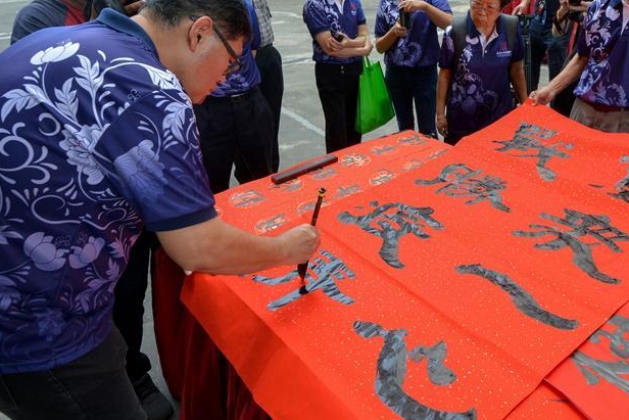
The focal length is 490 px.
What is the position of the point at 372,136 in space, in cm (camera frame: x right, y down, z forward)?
(53, -67, 438)

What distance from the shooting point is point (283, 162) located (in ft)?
13.1

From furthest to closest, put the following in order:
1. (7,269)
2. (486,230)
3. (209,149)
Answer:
(209,149) > (486,230) > (7,269)

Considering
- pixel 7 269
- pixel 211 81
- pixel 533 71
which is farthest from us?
pixel 533 71

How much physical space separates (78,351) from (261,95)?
5.66 feet

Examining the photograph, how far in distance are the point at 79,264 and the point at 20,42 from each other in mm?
439

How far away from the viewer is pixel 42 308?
0.96m

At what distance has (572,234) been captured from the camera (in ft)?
4.73

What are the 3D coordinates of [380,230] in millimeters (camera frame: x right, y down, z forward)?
(211, 64, 1532)

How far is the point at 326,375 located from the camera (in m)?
1.03

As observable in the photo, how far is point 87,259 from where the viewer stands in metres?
0.95

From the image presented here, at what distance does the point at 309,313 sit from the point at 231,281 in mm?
259

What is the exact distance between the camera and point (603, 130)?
2120 millimetres

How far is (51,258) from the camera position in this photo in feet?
3.01

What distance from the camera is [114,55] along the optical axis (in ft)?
2.91

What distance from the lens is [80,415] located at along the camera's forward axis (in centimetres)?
106

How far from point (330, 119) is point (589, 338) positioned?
223 cm

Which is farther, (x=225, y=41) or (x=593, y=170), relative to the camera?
(x=593, y=170)

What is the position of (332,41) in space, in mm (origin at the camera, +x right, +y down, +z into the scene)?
(106, -954, 2751)

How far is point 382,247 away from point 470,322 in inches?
15.0

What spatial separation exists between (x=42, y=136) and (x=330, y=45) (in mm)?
2123

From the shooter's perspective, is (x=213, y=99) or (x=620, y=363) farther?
(x=213, y=99)
